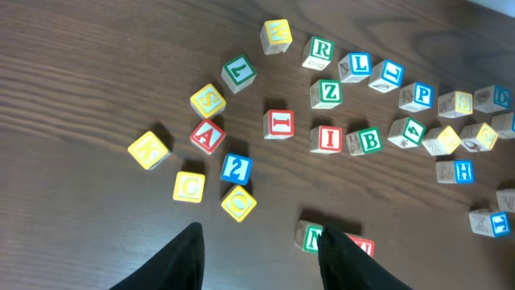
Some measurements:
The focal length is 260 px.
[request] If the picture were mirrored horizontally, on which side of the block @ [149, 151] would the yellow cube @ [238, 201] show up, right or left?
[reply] left
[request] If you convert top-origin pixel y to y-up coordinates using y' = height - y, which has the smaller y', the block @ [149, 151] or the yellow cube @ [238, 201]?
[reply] the yellow cube
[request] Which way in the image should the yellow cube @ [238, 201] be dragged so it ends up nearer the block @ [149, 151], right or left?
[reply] left
